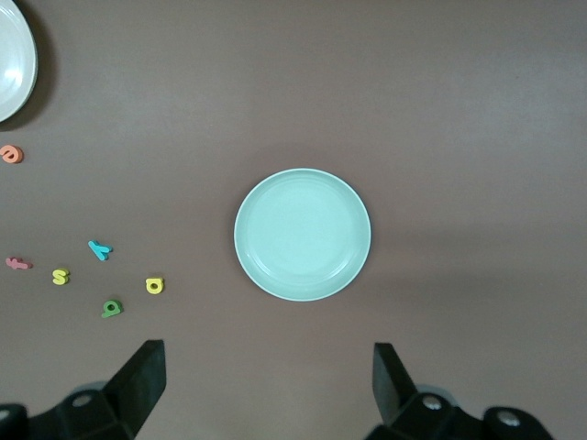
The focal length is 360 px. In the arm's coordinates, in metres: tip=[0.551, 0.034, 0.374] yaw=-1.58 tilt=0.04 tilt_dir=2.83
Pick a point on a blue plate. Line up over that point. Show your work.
Blue plate: pixel (303, 228)
Spot straight below the gripper: (289, 222)
Error right in the image: about 0.020 m
Error up in the image: about -0.010 m
Image right, in the arm's axes = (cos(yaw), sin(yaw)) = (cos(-1.58), sin(-1.58)) = (-0.009, -1.000)
Image up, in the arm's axes = (-sin(yaw), cos(yaw)) = (1.000, -0.009)
Move = error right * image right + error up * image up = 0.020 * (-0.009, -1.000) + (-0.010) * (1.000, -0.009) = (-0.010, -0.020) m
Target = tip + move = (0.551, 0.034) + (-0.010, -0.020) = (0.541, 0.014) m
Distance to move = sqrt((-0.010)^2 + (-0.020)^2) = 0.022 m
Lined up before moving (within 0.02 m)? 0.022 >= 0.02, so no
